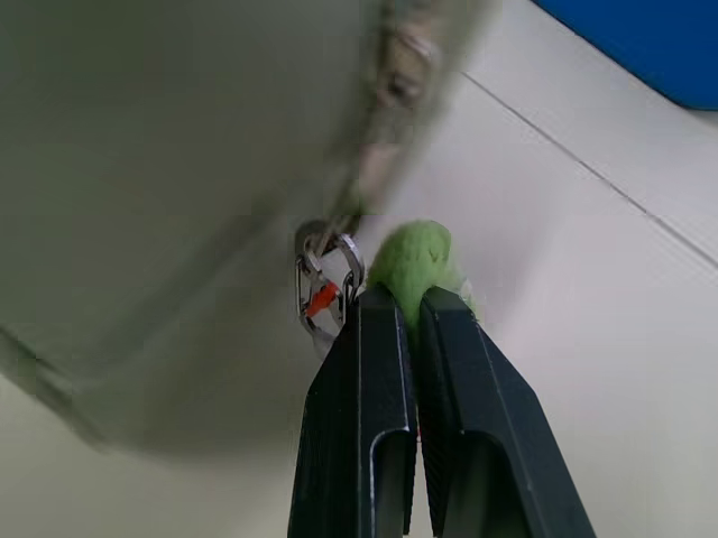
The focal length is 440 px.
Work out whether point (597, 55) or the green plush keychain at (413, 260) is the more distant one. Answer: Point (597, 55) is the more distant one.
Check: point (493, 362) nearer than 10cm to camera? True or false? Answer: True
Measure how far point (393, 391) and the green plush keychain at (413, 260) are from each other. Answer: Approximately 3.1cm.
